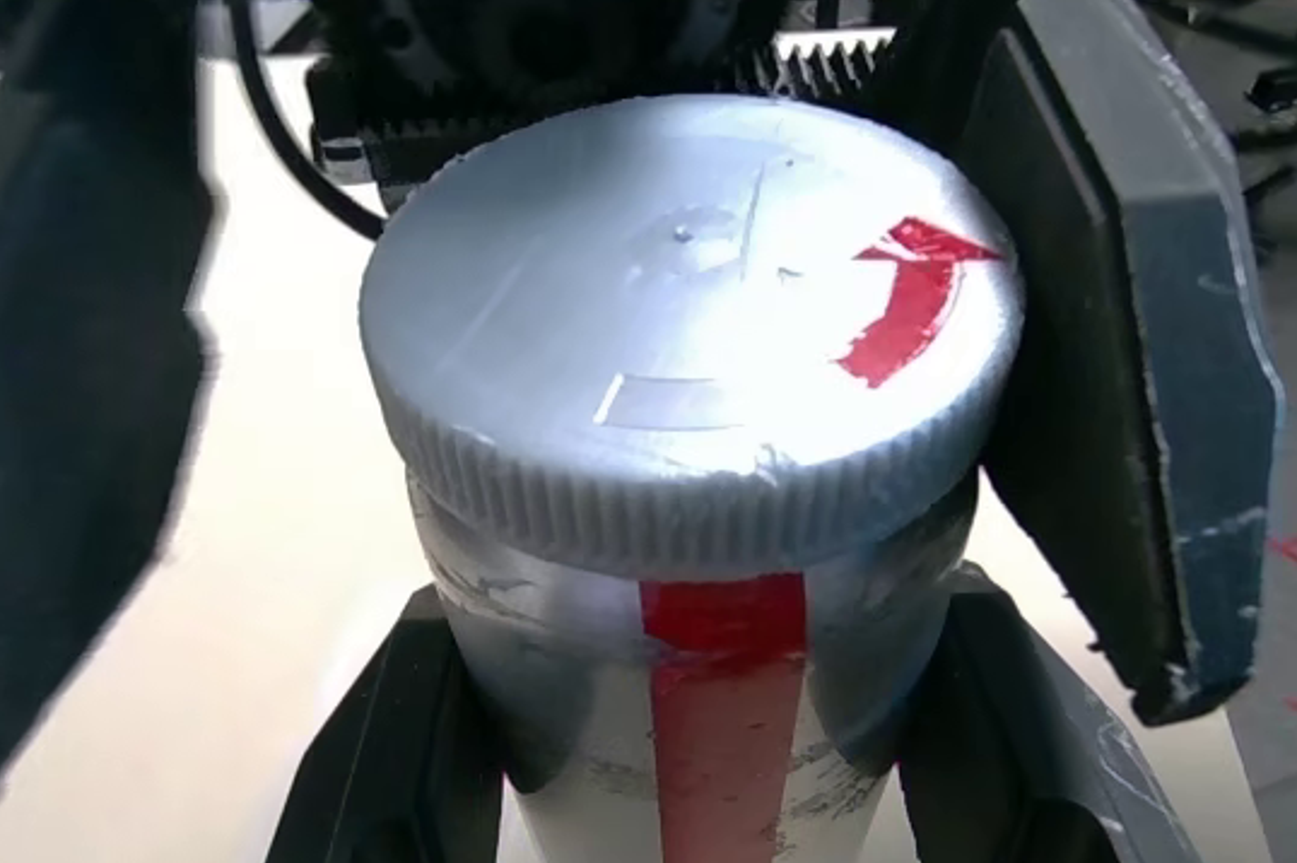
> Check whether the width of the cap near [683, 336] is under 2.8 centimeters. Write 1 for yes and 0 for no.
0
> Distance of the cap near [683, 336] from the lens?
I'd say 0.074 meters.
